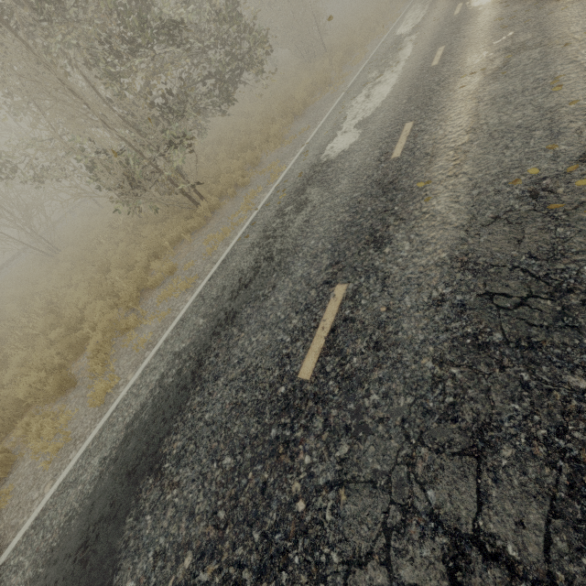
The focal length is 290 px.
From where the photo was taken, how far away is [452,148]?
5.28 meters

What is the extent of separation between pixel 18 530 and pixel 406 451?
5.96 metres

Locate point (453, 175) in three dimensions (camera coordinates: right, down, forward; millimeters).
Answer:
(2616, -1915, 4770)

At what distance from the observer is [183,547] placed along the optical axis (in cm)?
291

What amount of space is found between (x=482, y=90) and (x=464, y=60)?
237 cm

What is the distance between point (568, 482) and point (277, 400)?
256cm

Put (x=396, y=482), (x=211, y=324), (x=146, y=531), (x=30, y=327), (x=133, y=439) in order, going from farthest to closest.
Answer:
(x=30, y=327) → (x=211, y=324) → (x=133, y=439) → (x=146, y=531) → (x=396, y=482)

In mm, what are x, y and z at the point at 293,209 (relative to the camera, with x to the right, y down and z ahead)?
(11, -1940, 6785)

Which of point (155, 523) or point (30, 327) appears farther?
point (30, 327)

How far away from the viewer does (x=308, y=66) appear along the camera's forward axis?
1983 cm

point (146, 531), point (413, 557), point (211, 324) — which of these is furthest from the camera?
point (211, 324)

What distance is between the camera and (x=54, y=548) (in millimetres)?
3705

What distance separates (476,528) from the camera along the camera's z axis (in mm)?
2072

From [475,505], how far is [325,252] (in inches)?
147

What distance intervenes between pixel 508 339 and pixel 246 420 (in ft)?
9.61

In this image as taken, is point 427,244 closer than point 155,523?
No

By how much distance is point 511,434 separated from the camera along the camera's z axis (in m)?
2.33

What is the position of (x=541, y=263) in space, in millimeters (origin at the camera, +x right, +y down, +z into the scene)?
(2666, -319, 3143)

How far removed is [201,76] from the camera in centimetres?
1134

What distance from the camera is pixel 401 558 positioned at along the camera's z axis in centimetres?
214

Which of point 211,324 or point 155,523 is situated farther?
point 211,324

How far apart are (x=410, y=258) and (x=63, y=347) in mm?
8374

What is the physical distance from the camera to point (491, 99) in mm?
5801
